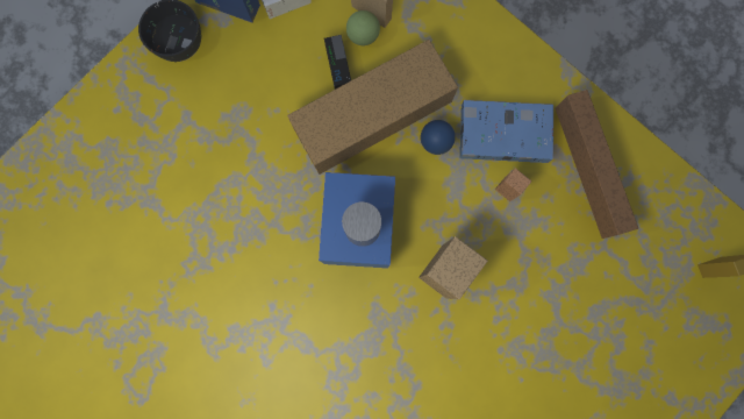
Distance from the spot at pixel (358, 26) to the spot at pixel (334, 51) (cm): 4 centimeters
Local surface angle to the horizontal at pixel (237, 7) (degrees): 90°
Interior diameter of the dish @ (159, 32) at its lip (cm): 6 centimeters
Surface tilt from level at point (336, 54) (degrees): 0°
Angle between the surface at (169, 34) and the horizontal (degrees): 0°
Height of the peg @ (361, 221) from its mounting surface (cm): 6 centimeters
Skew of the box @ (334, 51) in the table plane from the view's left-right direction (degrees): 78°
